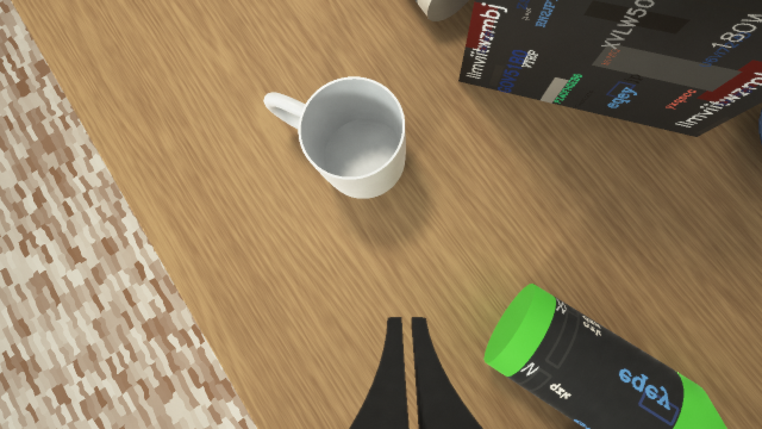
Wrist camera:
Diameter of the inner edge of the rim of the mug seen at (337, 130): 0.07 m
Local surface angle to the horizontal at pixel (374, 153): 0°
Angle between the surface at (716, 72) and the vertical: 0°
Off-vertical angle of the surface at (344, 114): 2°
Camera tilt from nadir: 11°
